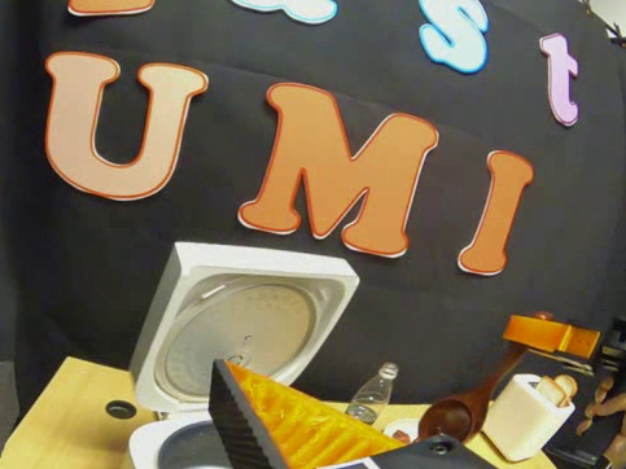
Prompt: Could you work out the distance between the surface at [322, 325] and the surface at [319, 193]? [millimetres]
Response: 362mm

Prompt: Which is nearer to the camera, would you say: the surface at [322, 325] or the surface at [344, 169]?
Response: The surface at [322, 325]

Prompt: Give me the range from the camera to the surface at [148, 183]. [millimetres]
Response: 732mm

Prompt: Is it more than 1400mm from the camera to the surface at [93, 20]? Yes or no?
Response: No

Prompt: Find the depth of the surface at [134, 179]. [millimetres]
Response: 726mm

Prompt: Is the surface at [319, 193] more than 400mm from where the picture was taken? Yes or no?
Response: Yes

Prompt: Let me know the depth of the surface at [145, 86]. [millimetres]
Response: 683mm

